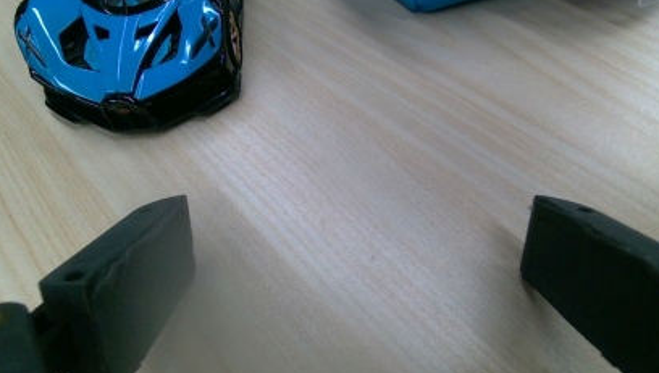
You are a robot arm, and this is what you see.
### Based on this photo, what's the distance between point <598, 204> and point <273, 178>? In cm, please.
roughly 9.9 centimetres

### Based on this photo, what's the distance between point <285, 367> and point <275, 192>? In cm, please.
roughly 4.8 centimetres

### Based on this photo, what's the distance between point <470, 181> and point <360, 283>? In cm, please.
roughly 4.7 centimetres

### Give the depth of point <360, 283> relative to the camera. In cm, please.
Roughly 9.5 centimetres.

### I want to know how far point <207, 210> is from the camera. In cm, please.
About 10.5 centimetres.

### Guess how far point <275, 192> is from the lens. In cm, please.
Depth: 10.8 centimetres.

